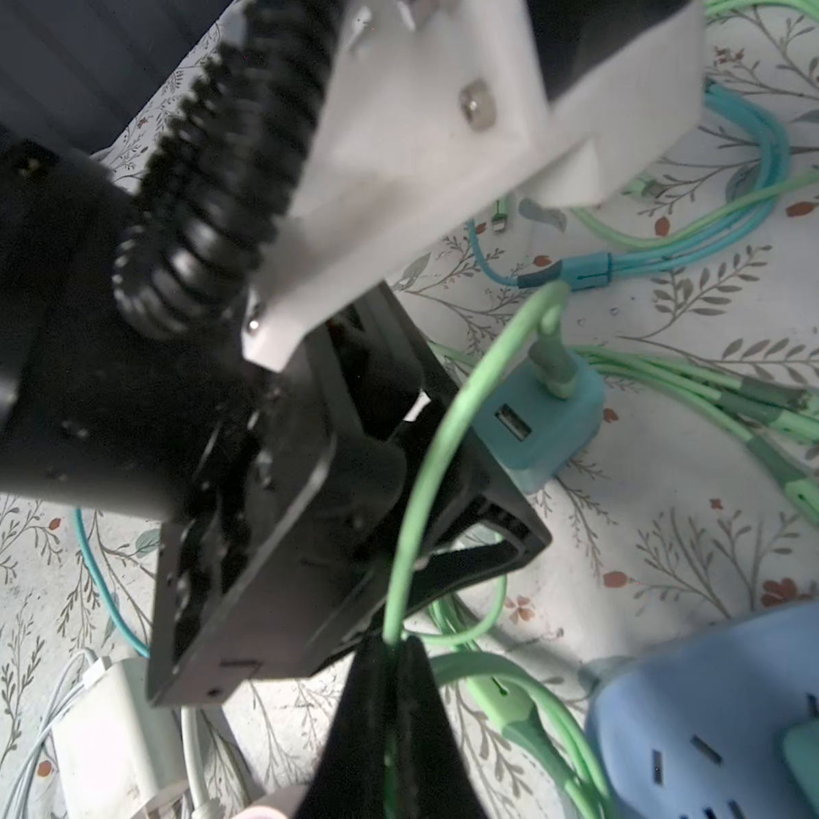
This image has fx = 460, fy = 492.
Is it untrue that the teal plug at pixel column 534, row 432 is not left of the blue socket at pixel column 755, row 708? Yes
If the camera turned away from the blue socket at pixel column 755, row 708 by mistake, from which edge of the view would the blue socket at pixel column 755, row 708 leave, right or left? Right
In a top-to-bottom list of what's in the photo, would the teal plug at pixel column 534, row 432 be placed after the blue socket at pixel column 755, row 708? No
